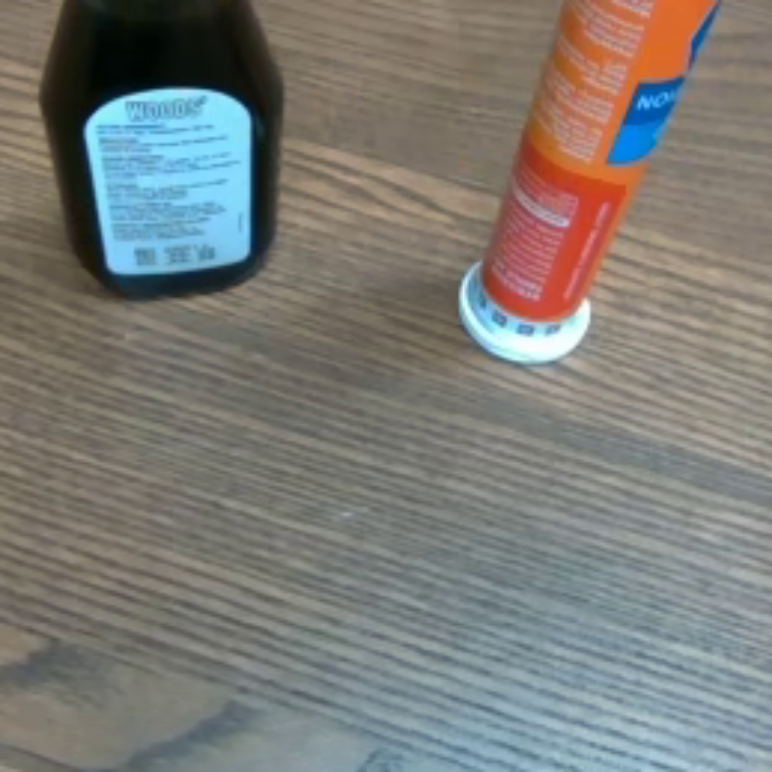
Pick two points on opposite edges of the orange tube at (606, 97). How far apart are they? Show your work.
True size ≈ 2.6 cm
Endpoints: (545, 71), (666, 122)
Apparent size = √((666 - 545)² + (122 - 71)²) = 131 px
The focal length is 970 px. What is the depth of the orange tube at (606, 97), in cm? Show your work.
Distance from the camera = focal length × true size / apparent size = 970 × 2.6 / 131 = 19.3 cm
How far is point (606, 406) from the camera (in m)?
0.243
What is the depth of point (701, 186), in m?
0.293
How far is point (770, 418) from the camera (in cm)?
24.7
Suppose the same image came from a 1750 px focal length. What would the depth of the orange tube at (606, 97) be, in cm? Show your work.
Distance from the camera = focal length × true size / apparent size = 1750 × 2.6 / 131 = 34.7 cm
